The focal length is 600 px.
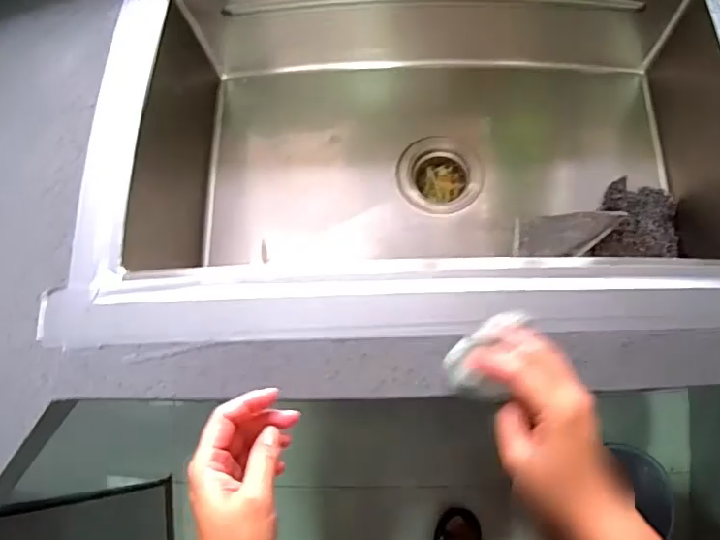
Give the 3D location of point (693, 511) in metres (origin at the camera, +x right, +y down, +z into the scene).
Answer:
(0.736, 0.522, 1.091)

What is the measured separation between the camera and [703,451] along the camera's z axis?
106.7 cm

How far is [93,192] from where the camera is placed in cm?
56.6

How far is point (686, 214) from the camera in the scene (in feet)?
2.324

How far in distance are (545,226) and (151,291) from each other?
1.525 feet

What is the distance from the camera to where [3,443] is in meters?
0.513

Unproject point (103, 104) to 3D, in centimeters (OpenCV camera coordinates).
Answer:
(-28.0, -18.5, 59.3)

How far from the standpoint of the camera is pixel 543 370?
403 millimetres

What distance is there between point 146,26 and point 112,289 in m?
0.310

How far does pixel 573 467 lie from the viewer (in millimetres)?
369

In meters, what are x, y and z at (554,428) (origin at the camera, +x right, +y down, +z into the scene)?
(0.133, 0.108, 0.384)

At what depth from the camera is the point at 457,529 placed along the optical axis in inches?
44.39

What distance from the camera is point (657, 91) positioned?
76.8 cm

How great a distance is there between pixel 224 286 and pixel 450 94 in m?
0.917

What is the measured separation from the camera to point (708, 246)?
2.271 feet
